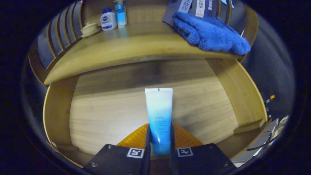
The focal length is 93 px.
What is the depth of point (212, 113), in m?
0.21
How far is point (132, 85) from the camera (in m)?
0.25
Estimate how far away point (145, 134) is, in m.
0.10
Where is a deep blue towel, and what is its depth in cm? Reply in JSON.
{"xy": [209, 33], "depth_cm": 11.2}
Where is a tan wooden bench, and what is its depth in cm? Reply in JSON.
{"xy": [113, 51], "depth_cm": 13.4}
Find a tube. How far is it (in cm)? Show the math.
Pixel: (158, 117)
Edge pixels: (148, 121), (171, 121)
Apparent size = 171 - 148 = 23 px
True size ~ 3.1 cm
Distance from the camera = focal length * true size / apparent size = 93 * 3.1 / 23 = 12.5 cm
